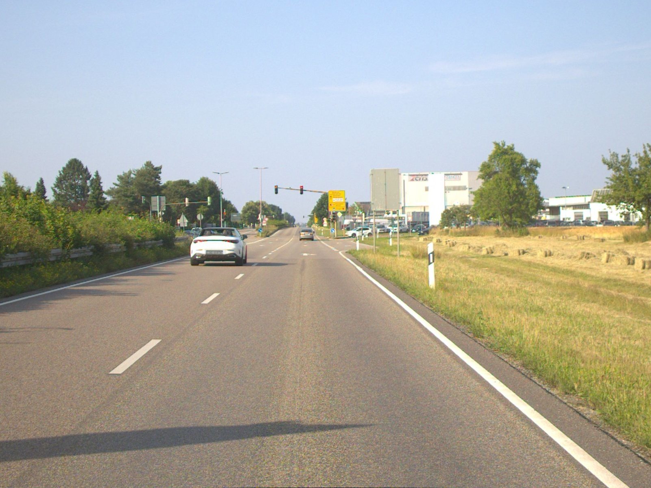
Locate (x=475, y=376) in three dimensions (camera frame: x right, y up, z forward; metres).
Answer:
(1.46, -1.28, 13.57)

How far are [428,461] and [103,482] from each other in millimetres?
2086

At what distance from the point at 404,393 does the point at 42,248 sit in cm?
2248

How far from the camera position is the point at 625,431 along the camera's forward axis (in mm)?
10439

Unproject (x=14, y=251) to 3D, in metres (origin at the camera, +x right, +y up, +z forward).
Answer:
(-6.57, -0.16, 29.43)

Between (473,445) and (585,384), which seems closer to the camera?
(473,445)

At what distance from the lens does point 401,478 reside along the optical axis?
8.27 meters

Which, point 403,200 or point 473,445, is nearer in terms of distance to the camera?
point 473,445

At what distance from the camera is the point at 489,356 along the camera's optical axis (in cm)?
1568

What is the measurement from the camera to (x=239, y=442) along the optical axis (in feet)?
31.3

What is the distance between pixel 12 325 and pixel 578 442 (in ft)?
39.3

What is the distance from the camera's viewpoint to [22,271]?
98.1 ft

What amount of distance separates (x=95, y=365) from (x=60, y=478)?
6400 mm

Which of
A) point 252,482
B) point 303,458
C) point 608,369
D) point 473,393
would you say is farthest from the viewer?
point 608,369

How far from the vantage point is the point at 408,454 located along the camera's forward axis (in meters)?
9.19

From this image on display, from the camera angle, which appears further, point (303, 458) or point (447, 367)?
point (447, 367)

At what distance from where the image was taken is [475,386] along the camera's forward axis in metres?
12.9

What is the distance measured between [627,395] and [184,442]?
4263 millimetres

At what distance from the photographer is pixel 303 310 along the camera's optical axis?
77.3 ft

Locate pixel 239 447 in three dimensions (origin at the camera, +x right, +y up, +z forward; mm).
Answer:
(-589, -1376, 9478)

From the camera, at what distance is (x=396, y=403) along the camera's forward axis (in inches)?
460

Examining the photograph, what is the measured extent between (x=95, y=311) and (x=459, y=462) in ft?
48.3

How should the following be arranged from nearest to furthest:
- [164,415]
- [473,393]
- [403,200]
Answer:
[164,415] < [473,393] < [403,200]
